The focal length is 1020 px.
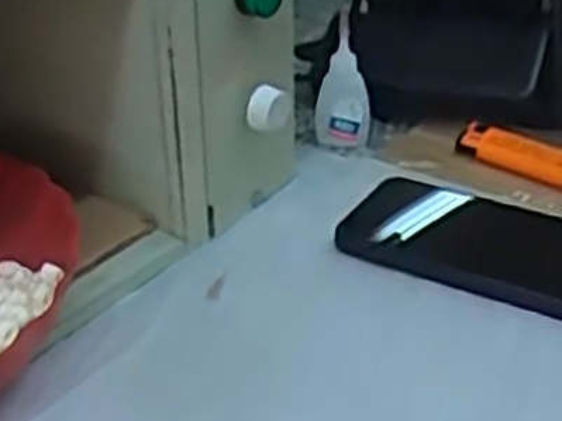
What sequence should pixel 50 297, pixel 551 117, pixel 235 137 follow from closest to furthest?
pixel 50 297, pixel 235 137, pixel 551 117

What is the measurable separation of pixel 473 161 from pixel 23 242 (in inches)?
11.66

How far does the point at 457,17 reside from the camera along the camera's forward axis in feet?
2.544

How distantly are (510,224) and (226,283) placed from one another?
16.4cm

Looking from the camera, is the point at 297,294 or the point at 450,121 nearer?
the point at 297,294

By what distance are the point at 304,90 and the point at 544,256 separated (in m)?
0.247

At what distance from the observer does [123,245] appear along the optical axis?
1.930 ft

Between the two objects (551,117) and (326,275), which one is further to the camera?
(551,117)

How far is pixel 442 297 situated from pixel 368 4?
1.076 ft

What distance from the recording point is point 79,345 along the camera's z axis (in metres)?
0.518

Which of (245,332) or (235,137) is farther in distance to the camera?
(235,137)

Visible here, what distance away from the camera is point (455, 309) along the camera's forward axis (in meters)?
0.538

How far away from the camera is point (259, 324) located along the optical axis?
1.759 feet

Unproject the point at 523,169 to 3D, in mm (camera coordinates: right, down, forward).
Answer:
(149, -25, 660)

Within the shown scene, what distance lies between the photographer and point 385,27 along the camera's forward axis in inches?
31.55

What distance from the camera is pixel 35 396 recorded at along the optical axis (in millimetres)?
493

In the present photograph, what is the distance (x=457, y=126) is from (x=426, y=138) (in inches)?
1.07

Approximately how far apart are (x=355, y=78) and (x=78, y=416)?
0.312m

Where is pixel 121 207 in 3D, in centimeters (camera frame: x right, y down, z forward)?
(-9.6, -0.2, 60.8)

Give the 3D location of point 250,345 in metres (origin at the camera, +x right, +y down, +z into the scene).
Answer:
(-0.016, 0.070, 0.527)

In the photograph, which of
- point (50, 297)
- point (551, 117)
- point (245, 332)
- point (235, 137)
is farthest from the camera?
point (551, 117)

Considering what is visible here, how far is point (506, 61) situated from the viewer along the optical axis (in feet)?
2.662

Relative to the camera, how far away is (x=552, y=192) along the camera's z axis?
64.2cm
